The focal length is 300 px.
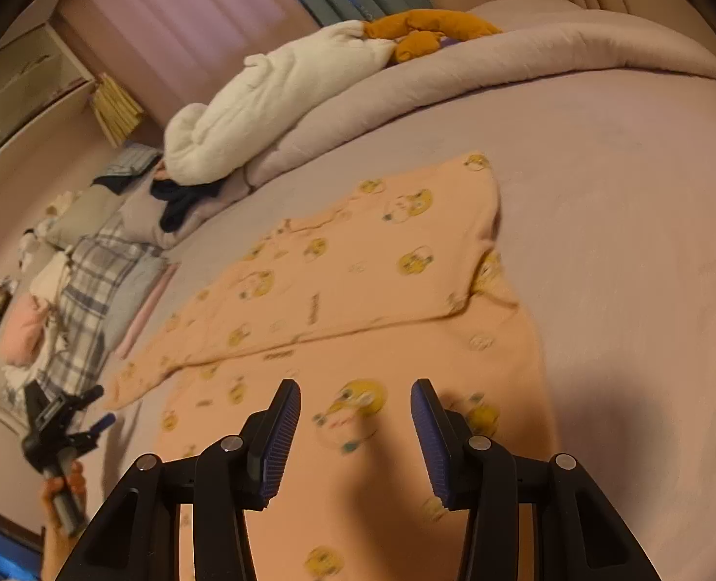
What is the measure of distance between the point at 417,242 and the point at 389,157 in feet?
0.607

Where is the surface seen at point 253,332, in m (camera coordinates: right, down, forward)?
(-0.088, 0.034, 0.240)

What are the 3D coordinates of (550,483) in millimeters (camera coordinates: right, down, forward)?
(52, 51, 56)

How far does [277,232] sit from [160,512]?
324 millimetres

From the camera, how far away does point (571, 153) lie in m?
0.181

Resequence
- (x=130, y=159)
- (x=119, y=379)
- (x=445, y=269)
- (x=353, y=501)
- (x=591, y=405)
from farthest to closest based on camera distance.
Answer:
1. (x=130, y=159)
2. (x=119, y=379)
3. (x=445, y=269)
4. (x=353, y=501)
5. (x=591, y=405)

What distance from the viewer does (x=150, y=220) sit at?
72.7 centimetres

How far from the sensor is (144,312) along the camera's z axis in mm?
524

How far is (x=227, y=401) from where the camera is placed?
20.8 cm

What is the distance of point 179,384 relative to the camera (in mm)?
268

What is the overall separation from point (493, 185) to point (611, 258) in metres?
0.101

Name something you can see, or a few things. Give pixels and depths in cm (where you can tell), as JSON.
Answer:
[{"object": "peach garment", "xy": [359, 288], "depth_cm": 20.4}, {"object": "rolled lilac duvet", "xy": [457, 68], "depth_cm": 32.4}, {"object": "orange plush toy", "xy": [422, 30]}, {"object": "white blanket", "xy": [282, 97], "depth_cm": 43.8}, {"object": "lilac bed sheet", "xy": [628, 229]}]

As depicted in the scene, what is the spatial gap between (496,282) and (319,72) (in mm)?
502

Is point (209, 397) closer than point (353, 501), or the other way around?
point (353, 501)

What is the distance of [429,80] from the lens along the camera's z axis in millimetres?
349

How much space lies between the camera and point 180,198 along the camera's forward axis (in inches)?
24.46

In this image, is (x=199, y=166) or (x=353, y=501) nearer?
(x=353, y=501)

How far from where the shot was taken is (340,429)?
0.149m
